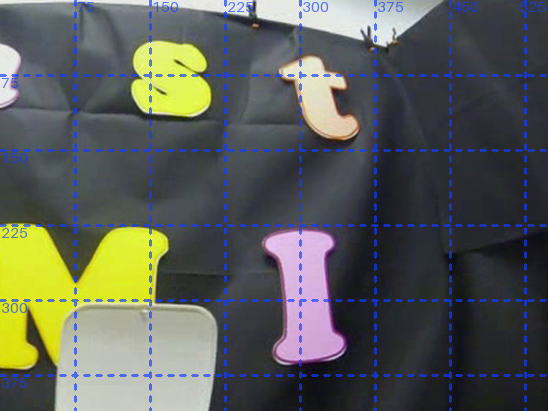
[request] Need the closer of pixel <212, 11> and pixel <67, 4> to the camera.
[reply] Pixel <67, 4>.
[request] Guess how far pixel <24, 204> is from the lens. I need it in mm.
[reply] About 695 mm.
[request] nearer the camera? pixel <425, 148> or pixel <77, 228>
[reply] Pixel <77, 228>.
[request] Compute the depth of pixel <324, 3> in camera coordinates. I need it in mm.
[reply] About 1394 mm.
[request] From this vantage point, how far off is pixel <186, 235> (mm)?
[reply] About 834 mm.
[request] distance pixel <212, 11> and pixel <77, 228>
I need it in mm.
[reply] About 824 mm.
